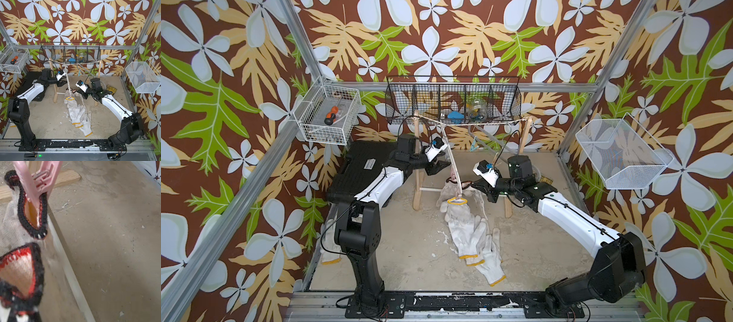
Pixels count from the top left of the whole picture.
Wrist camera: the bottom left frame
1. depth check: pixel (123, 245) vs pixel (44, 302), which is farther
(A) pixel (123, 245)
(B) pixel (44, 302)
(A) pixel (123, 245)
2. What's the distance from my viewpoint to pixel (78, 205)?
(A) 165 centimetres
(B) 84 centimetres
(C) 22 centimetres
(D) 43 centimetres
(D) 43 centimetres
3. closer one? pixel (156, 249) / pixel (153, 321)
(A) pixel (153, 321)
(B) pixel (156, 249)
(A) pixel (153, 321)
